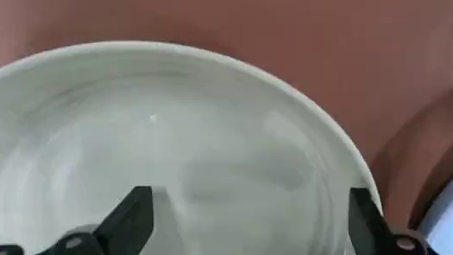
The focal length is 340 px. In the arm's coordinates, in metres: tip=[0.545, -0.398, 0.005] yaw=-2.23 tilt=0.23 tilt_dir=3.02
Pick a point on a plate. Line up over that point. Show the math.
Plate: pixel (250, 169)
Spot straight below the gripper: (253, 192)
Offset right in the image ≈ -0.001 m
Offset up in the image ≈ 0.012 m
Image right, in the arm's axes = (cos(yaw), sin(yaw)) = (cos(-2.23), sin(-2.23)) = (-0.612, -0.790)
Image up, in the arm's axes = (-sin(yaw), cos(yaw)) = (0.790, -0.612)
Move = offset right · image right + offset up · image up = -0.001 · (-0.612, -0.790) + 0.012 · (0.790, -0.612) = (0.010, -0.007) m
Goal = tip + move = (0.545, -0.398) + (0.010, -0.007) = (0.555, -0.405) m
Distance to move = √(0.010² + (-0.007)²) = 0.012 m
Lined up before the move (within 0.02 m)? 0.012 < 0.02, so yes
